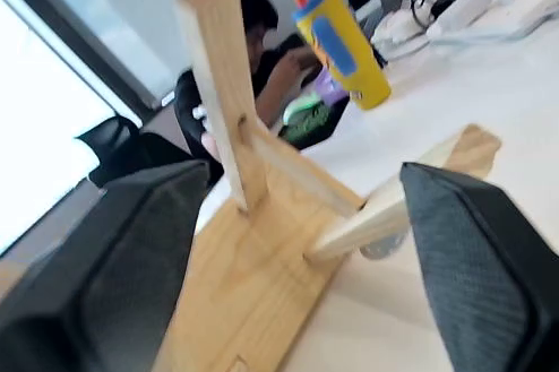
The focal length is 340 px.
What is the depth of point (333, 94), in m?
0.748
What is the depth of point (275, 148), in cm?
24.7
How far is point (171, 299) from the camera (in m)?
0.081
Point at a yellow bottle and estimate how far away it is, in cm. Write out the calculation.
Location: (327, 25)
Opposite edges: (327, 61), (365, 37)
Size in pixels = sqrt((365 - 327)^2 + (61 - 37)^2) = 45 px
Actual size ≈ 7.6 cm
Depth = focal length * actual size / size in pixels = 340 * 7.6 / 45 = 57.4 cm
